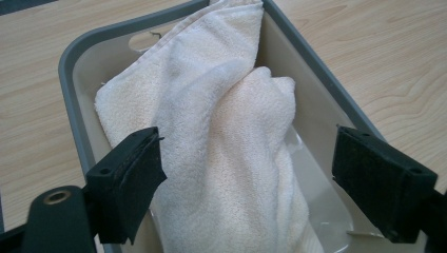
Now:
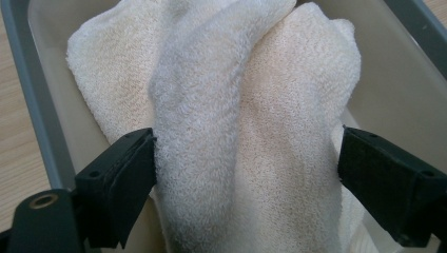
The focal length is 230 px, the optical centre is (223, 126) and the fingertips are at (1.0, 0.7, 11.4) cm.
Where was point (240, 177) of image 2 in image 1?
[212, 183]
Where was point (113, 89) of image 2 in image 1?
[125, 124]
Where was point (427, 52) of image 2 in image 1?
[337, 101]
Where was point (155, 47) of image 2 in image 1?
[156, 96]
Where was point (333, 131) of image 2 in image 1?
[278, 153]
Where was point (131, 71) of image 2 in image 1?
[138, 112]
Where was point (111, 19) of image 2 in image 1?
[127, 77]
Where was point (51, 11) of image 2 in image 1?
[85, 71]
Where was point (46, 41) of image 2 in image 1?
[82, 91]
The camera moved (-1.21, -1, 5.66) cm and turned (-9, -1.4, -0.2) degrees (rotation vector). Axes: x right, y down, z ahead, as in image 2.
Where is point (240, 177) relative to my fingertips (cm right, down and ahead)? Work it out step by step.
Match in image 1: (212, 183)
Lens distortion: small
With the camera's turn undone = (212, 183) rotated by (9, 1.4, 0.2) degrees = (218, 146)
Parallax in y = 146 - 177 = -31 px
Pixels from centre = 146 - 126 = 20 px
Depth = (focal length * move down - pixels from centre * move ahead) / parallax = (230 * (-1) - 20 * 5.66) / (-31) = (-230 - 113.2) / (-31) = -343.2 / (-31) = 11.1 cm
Right of the camera = (x - centre x) * depth / focal length = (240 - 223) * 11.1 / 230 = 0.8 cm
Down from the camera = (y - centre y) * depth / focal length = (177 - 126) * 11.1 / 230 = 2.5 cm
Offset = (right, down, depth) - fingertips = (0.8, 2.5, 11.1) - (1.0, 0.7, 11.4) = (-0.2, 1.8, -0.3) cm
Between the fingers? maybe
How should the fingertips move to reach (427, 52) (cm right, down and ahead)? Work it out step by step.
Match in image 1: (337, 101)
Lens distortion: small
With the camera's turn undone = (337, 101) rotated by (9, 1.4, 0.2) degrees = (348, 63)
Parallax in x = 348 - 427 = -79 px
Pixels from centre = 348 - 223 = 125 px
Depth = (focal length * move right - pixels from centre * move ahead) / parallax = (230 * (-1.21) - 125 * 5.66) / (-79) = (-278.3 - 707.5) / (-79) = -985.8 / (-79) = 12.5 cm
Right of the camera = (x - centre x) * depth / focal length = (427 - 223) * 12.5 / 230 = 11.1 cm
Down from the camera = (y - centre y) * depth / focal length = (52 - 126) * 12.5 / 230 = -4.0 cm
Offset = (right, down, depth) - fingertips = (11.1, -4.0, 12.5) - (1.0, 0.7, 11.4) = (10.1, -4.7, 1.1) cm
Between the fingers? no
